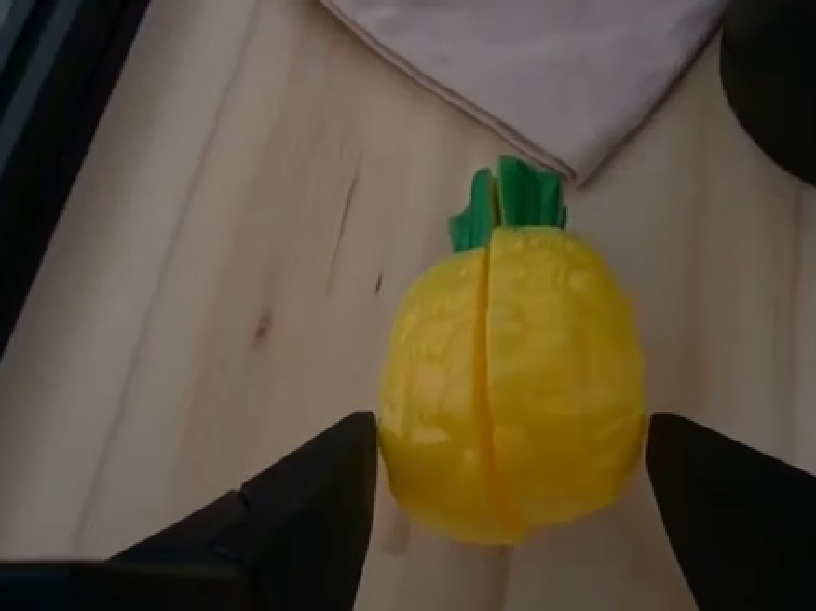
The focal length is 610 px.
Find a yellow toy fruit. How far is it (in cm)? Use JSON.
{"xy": [513, 375], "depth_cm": 9.2}
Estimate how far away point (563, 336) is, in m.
0.094
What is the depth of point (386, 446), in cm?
9.9
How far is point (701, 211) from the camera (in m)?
0.142
